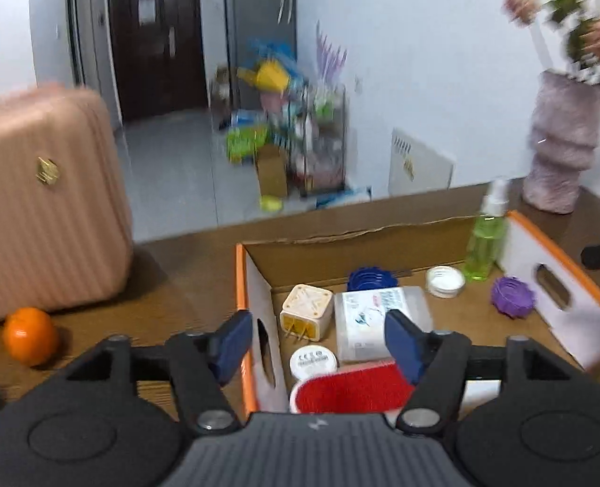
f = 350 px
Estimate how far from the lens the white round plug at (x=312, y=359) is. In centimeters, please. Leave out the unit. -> 30.0
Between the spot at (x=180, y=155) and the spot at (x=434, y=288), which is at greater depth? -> spot at (x=180, y=155)
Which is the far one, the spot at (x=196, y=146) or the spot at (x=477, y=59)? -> spot at (x=196, y=146)
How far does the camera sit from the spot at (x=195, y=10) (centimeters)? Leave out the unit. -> 349.9
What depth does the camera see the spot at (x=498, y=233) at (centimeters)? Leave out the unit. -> 35.0
